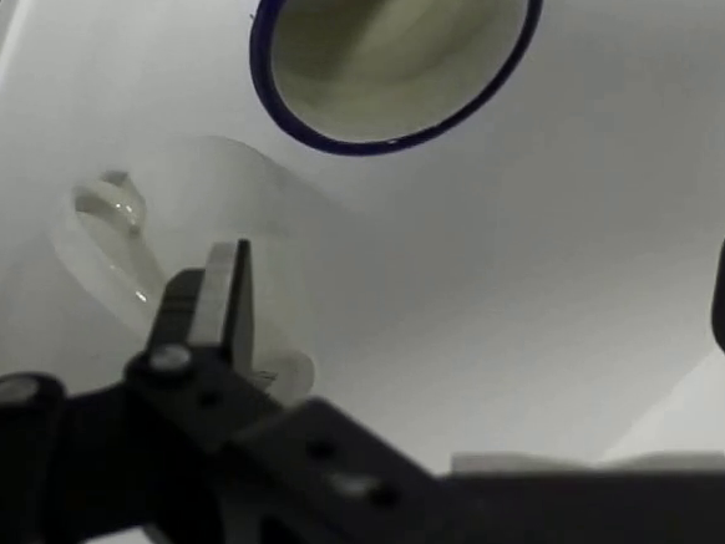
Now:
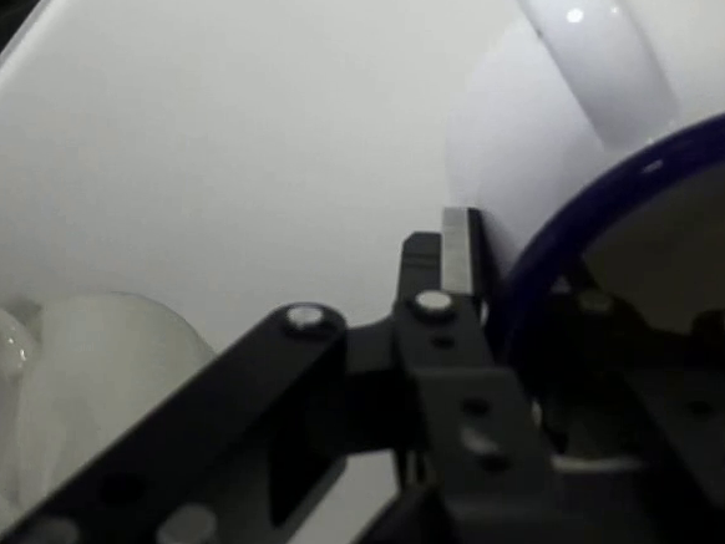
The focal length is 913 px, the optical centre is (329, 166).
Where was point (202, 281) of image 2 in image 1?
[255, 105]
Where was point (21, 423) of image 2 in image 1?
[157, 263]
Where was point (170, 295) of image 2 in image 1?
[231, 127]
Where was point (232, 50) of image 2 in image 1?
out of view
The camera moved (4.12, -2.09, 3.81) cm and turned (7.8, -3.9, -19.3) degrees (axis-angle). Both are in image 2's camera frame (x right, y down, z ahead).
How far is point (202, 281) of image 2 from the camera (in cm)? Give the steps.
Match in image 1: (255, 105)
Lens distortion: small
Without the rotation = (255, 105) rotated by (-7.8, 3.9, 19.3) degrees = (320, 217)
Disparity in x = 320 - 202 = 118 px
Pixels from centre = 320 - 329 = -9 px
Depth = (focal length * move right - pixels from centre * move ahead) / disparity = (913 * 4.12 - (-9) * 3.81) / 118 = (3761.56 - (-34.29)) / 118 = 3795.85 / 118 = 32.2 cm
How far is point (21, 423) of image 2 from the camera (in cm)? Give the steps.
Match in image 1: (157, 263)
Lens distortion: small
Without the rotation = (157, 263) rotated by (-7.8, 3.9, 19.3) degrees = (174, 334)
Disparity in x = 174 - 21 = 153 px
Pixels from centre = 174 - 329 = -155 px
Depth = (focal length * move right - pixels from centre * move ahead) / disparity = (913 * 4.12 - (-155) * 3.81) / 153 = (3761.56 - (-590.55)) / 153 = 4352.11 / 153 = 28.4 cm
